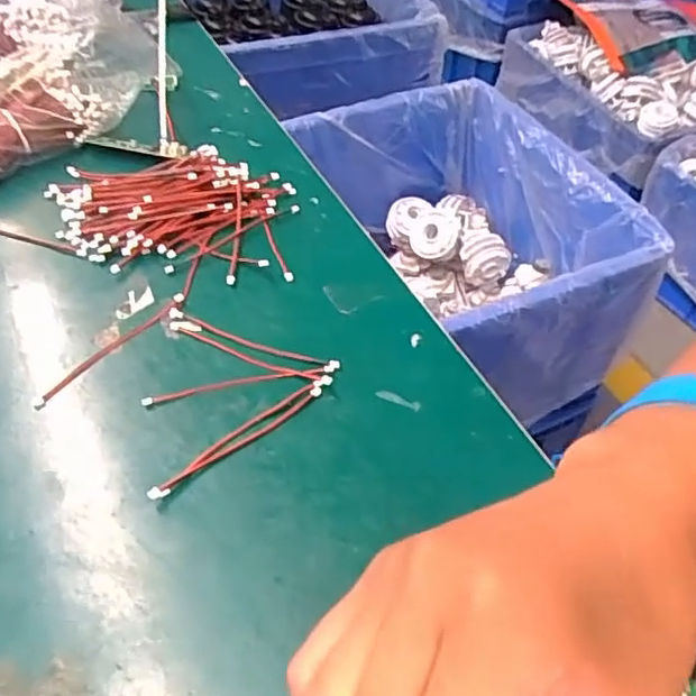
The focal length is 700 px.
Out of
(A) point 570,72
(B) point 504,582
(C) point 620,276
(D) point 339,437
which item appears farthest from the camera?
(A) point 570,72

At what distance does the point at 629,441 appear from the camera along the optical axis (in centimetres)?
21.8

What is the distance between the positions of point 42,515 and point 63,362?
98 millimetres

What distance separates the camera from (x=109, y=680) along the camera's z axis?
289 millimetres

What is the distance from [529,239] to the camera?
0.989 meters

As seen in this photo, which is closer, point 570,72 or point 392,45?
point 392,45

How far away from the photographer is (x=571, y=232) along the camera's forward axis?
85.0cm

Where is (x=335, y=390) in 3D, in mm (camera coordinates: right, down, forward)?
(-7, 24, 389)

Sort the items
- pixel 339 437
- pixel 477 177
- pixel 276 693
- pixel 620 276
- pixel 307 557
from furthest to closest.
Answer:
pixel 477 177 → pixel 620 276 → pixel 339 437 → pixel 307 557 → pixel 276 693

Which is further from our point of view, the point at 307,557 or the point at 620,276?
the point at 620,276

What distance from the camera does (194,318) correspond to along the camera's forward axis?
1.387 feet

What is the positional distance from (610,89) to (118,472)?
4.606ft

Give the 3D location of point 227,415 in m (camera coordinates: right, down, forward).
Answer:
(-0.065, 0.037, 0.378)

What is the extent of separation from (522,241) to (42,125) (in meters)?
0.681

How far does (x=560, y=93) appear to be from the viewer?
1528 millimetres

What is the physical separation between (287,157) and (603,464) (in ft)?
1.304

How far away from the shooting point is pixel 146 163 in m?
0.520

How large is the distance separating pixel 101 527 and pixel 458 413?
0.628 feet

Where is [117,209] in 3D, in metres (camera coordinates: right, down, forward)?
(-0.157, -0.094, 0.474)

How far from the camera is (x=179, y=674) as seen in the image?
291 mm

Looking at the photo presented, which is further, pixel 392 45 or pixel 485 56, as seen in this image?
pixel 485 56

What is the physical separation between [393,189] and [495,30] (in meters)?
0.952

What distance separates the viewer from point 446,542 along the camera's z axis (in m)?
0.165
